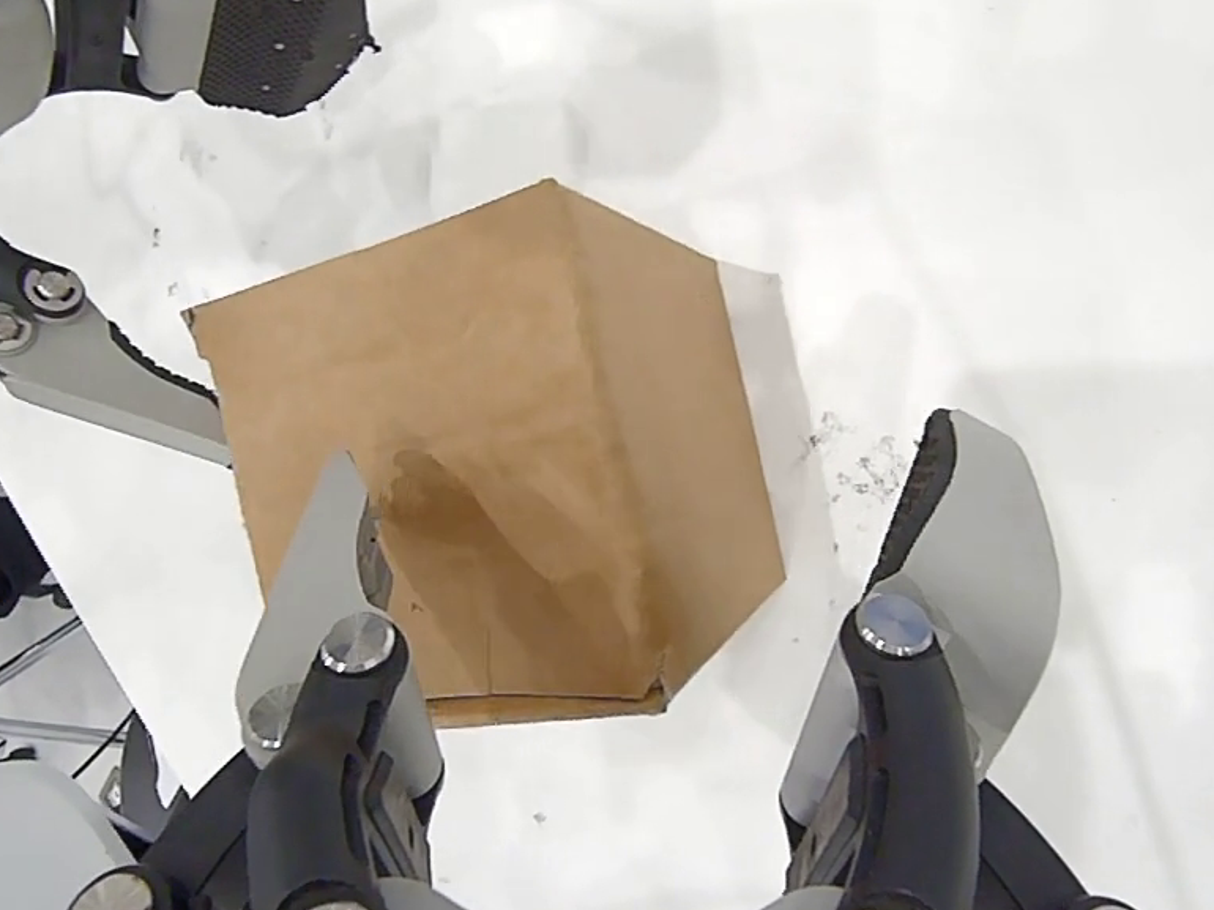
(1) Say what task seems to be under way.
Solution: Robot grippers seem to be handling or folding a brown cardboard box on a white surface.
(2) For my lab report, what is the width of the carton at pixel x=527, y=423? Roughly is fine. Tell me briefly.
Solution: About 0.08 meters.
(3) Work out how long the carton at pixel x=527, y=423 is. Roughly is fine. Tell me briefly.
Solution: 0.12 meters, roughly.
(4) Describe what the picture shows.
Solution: A wrist camera looks down past two grey and black gripper fingers at a brown cardboard box on a scuffed white surface, with parts of another gripper at the left.
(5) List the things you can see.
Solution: A brown cardboard box, a white tabletop, grey and black gripper fingers, parts of another robot gripper, and some cables.
